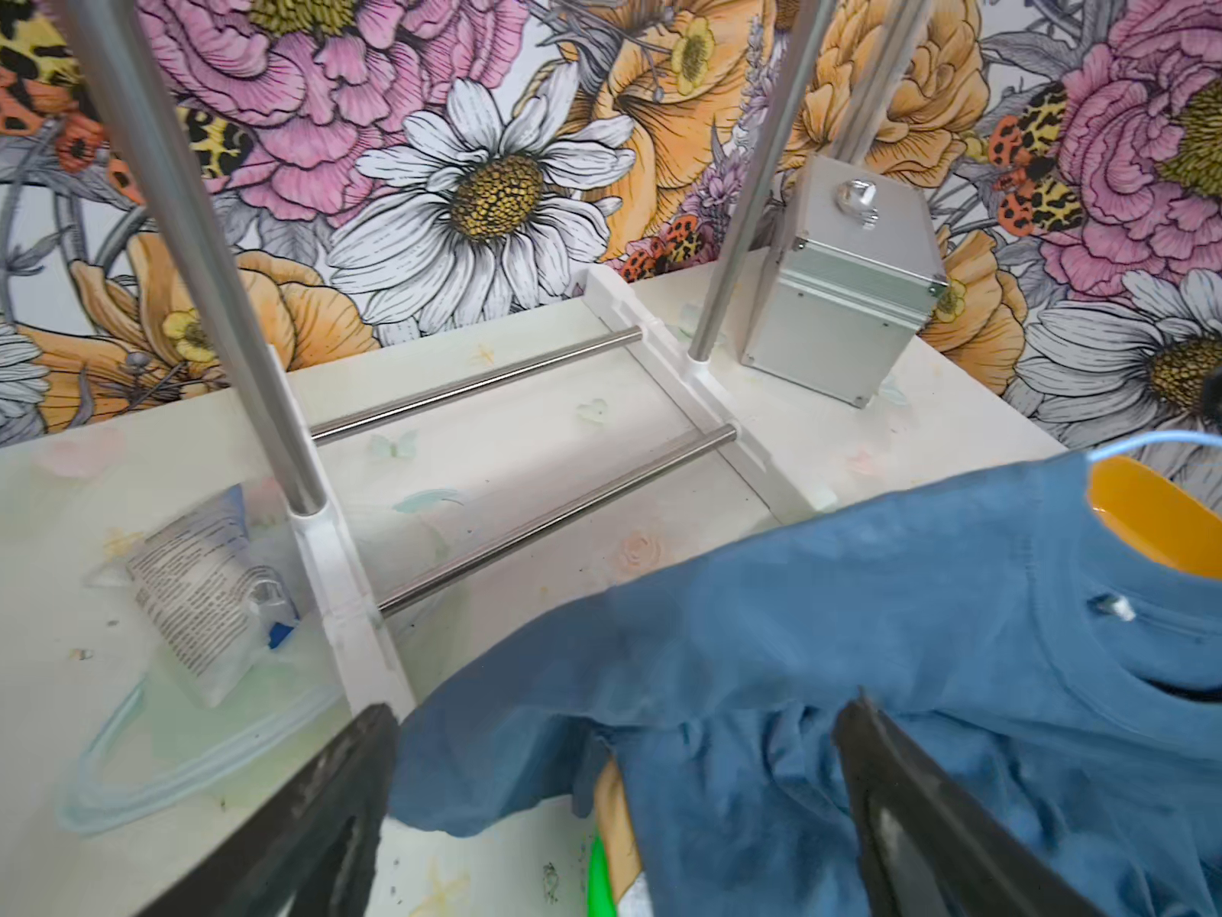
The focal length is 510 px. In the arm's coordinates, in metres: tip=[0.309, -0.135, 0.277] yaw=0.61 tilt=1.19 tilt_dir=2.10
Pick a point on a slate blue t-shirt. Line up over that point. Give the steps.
Slate blue t-shirt: at (928, 597)
Where the gripper would land: (536, 863)
Gap right in the image ≈ 0.132 m
Gap up in the image ≈ 0.064 m
Image right, in the arm's axes = (cos(yaw), sin(yaw)) = (cos(0.61), sin(0.61)) = (0.820, 0.573)
Image up, in the arm's axes = (-sin(yaw), cos(yaw)) = (-0.573, 0.820)
Move = gap right · image right + gap up · image up = 0.132 · (0.820, 0.573) + 0.064 · (-0.573, 0.820) = (0.072, 0.128) m
Goal = tip + move = (0.309, -0.135) + (0.072, 0.128) = (0.381, -0.007) m
Distance to move = √(0.072² + 0.128²) = 0.147 m
Already lined up (within 0.02 m)? 0.147 ≥ 0.02, so no
